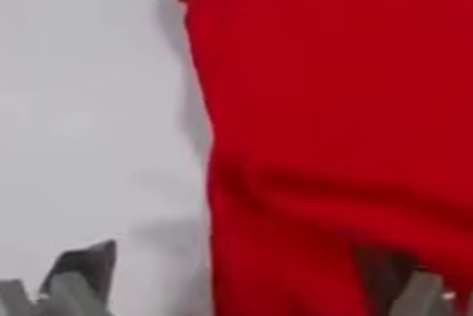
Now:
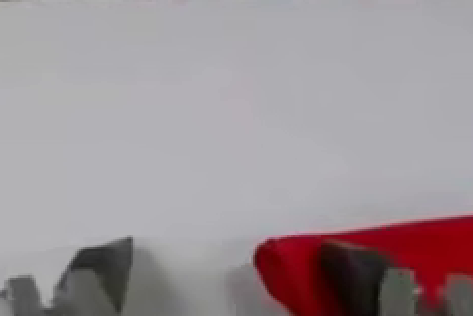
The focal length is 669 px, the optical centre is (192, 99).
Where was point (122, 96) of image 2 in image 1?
out of view
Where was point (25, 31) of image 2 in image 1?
out of view
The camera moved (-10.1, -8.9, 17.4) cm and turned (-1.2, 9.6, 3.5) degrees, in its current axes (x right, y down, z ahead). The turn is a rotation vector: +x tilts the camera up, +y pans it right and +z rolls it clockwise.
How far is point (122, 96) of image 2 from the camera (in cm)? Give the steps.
Same point in image 1: out of view, so can't triangulate
Depth by eye ≈ 31.7 cm
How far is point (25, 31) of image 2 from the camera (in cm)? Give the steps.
Same point in image 1: out of view, so can't triangulate
Depth by eye ≈ 35.9 cm
